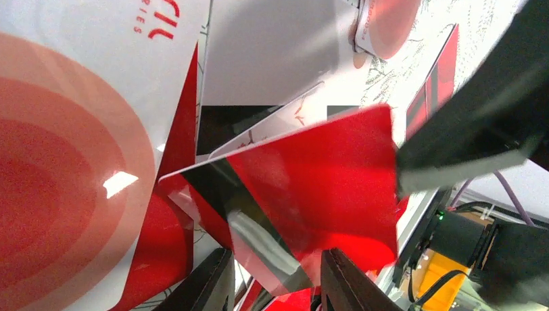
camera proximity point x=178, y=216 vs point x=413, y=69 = point x=178, y=216
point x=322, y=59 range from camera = 9.9 centimetres
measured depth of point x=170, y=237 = 7.5 centimetres
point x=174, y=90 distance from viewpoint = 6.2 centimetres
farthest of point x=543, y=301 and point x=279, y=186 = point x=543, y=301
